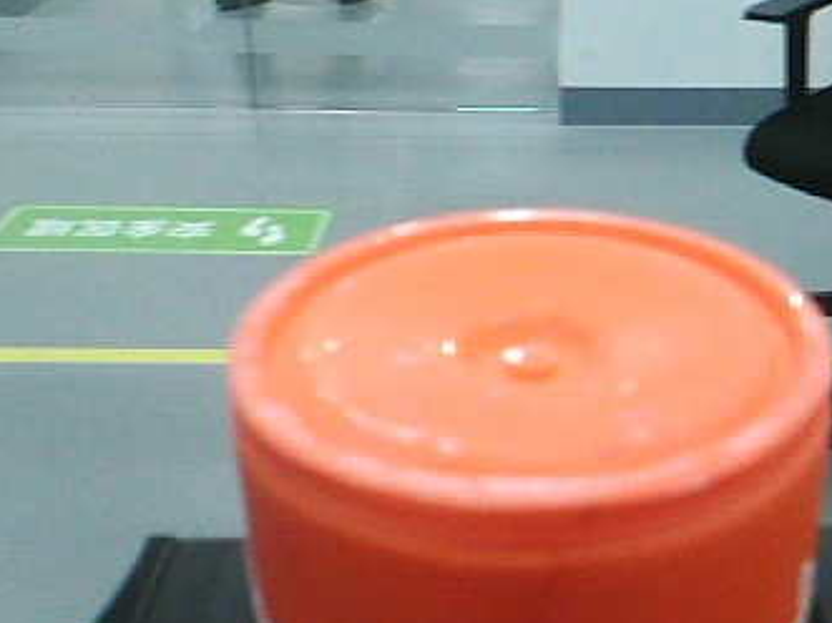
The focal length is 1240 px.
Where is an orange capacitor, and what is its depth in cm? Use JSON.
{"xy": [531, 568], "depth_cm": 7.5}
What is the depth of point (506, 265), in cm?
10.0
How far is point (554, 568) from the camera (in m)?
0.075
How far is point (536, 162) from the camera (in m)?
3.285
